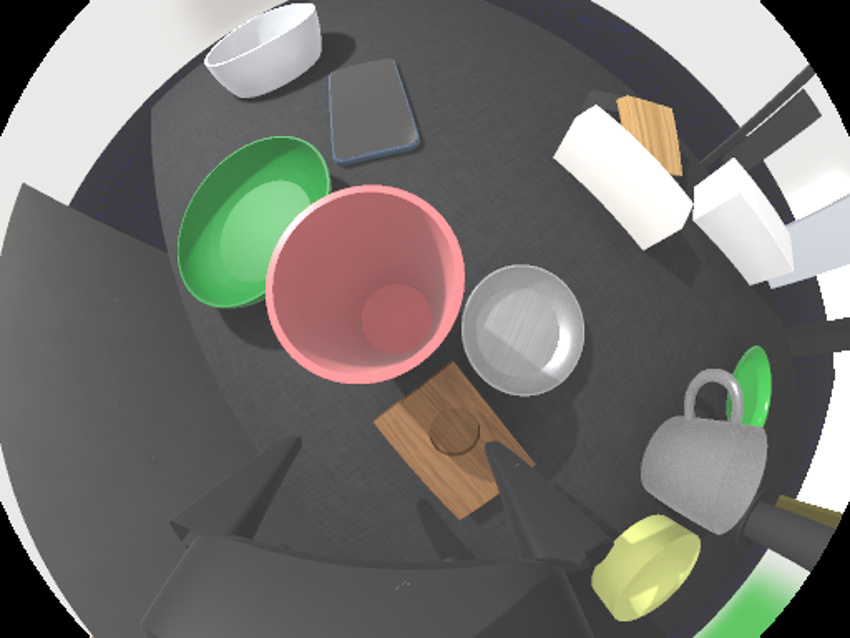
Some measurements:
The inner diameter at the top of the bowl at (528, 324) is 0.08 meters.
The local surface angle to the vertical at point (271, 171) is 56 deg.
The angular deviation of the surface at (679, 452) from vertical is 2 deg.
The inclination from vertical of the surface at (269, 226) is 90 deg.
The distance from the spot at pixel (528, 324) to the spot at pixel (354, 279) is 0.12 meters.
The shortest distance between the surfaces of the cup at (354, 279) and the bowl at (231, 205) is 0.03 meters.
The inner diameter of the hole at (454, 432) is 0.03 meters.
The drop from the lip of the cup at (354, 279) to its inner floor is 0.10 meters.
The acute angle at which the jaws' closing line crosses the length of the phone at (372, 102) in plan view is 78 deg.
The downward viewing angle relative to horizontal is 82 deg.
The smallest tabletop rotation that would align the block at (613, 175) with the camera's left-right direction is 47 deg.
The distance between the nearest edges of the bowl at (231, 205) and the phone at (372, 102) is 0.02 meters.
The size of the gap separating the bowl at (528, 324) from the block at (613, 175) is 0.10 meters.
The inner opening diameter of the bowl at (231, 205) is 0.14 meters.
